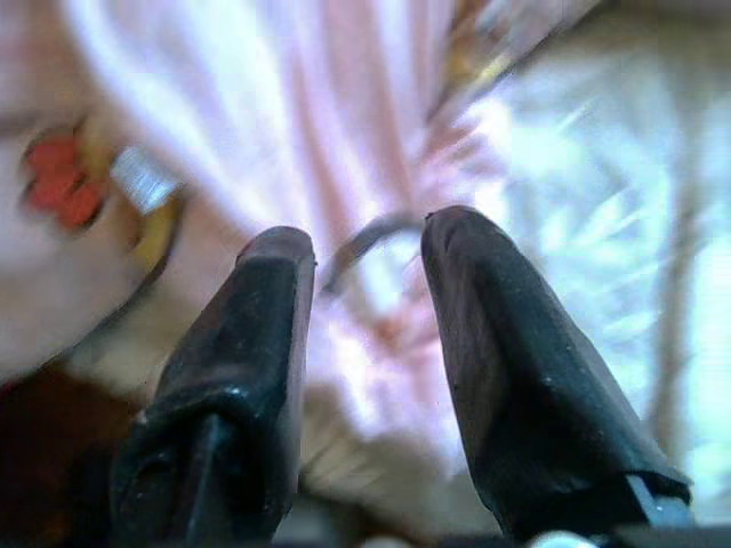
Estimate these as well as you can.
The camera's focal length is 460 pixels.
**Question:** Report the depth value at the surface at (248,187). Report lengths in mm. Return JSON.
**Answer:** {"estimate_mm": 183}

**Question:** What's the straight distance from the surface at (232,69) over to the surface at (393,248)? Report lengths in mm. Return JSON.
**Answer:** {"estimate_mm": 104}

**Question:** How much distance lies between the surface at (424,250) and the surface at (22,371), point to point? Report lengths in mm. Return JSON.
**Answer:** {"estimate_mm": 271}

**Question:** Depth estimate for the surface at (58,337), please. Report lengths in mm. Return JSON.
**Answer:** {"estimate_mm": 249}

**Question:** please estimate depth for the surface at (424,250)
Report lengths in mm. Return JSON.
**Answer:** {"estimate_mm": 105}

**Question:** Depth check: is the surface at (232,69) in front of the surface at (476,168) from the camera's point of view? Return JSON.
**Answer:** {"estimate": true}

